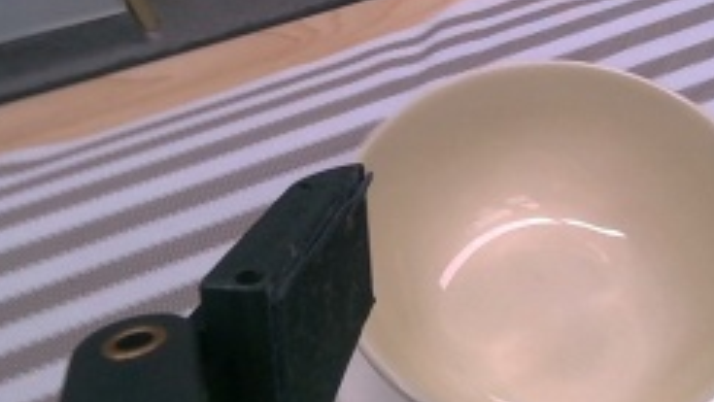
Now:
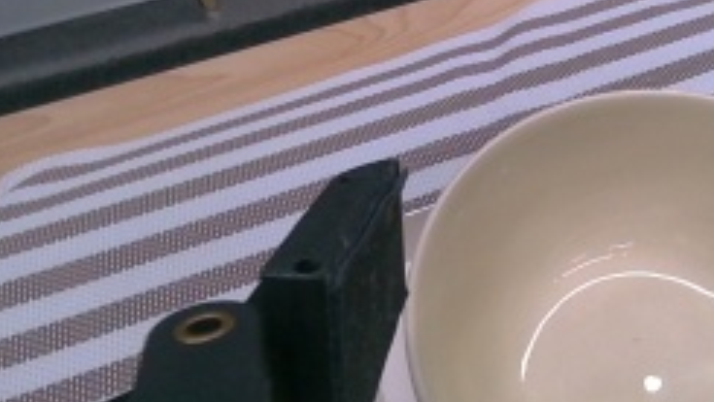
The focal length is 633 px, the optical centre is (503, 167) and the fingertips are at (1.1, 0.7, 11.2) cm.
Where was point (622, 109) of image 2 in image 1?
[524, 80]
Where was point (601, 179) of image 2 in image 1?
[502, 137]
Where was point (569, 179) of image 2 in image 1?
[473, 137]
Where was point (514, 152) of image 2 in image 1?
[422, 120]
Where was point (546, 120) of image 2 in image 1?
[452, 89]
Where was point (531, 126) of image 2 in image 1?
[438, 95]
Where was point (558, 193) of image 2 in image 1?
[463, 150]
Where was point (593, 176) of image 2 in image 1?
[494, 135]
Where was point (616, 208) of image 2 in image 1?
[516, 163]
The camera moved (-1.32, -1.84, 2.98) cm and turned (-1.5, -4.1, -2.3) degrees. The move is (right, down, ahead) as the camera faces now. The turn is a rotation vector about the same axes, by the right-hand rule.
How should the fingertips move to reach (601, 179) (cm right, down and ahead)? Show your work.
Same point in image 1: (502, 137)
Lens distortion: small
Without the rotation = (502, 137) rotated by (1.5, 4.1, 2.3) degrees = (549, 121)
Parallax in y = 121 - 179 = -58 px
Pixels from centre = 121 - 167 = -46 px
Depth = (focal length × move down - pixels from centre × move ahead) / parallax = (633 × (-1.84) - (-46) × 2.98) / (-58) = (-1164.72 - (-137.08)) / (-58) = -1027.64 / (-58) = 17.7 cm
Right of the camera = (x - centre x) × depth / focal length = (601 - 503) × 17.7 / 633 = 2.7 cm
Down from the camera = (y - centre y) × depth / focal length = (179 - 167) × 17.7 / 633 = 0.3 cm
From the fingertips = (right, down, depth) - fingertips = (2.7, 0.3, 17.7) - (1.1, 0.7, 11.2) = (1.6, -0.4, 6.5) cm
Between the fingers? no
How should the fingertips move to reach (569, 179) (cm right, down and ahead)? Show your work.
Same point in image 1: (473, 137)
Lens distortion: small
Without the rotation = (473, 137) rotated by (1.5, 4.1, 2.3) degrees = (520, 120)
Parallax in y = 120 - 179 = -59 px
Pixels from centre = 120 - 167 = -47 px
Depth = (focal length × move down - pixels from centre × move ahead) / parallax = (633 × (-1.84) - (-47) × 2.98) / (-59) = (-1164.72 - (-140.06)) / (-59) = -1024.66 / (-59) = 17.4 cm
Right of the camera = (x - centre x) × depth / focal length = (569 - 503) × 17.4 / 633 = 1.8 cm
Down from the camera = (y - centre y) × depth / focal length = (179 - 167) × 17.4 / 633 = 0.3 cm
From the fingertips = (right, down, depth) - fingertips = (1.8, 0.3, 17.4) - (1.1, 0.7, 11.2) = (0.7, -0.4, 6.2) cm
Between the fingers? no
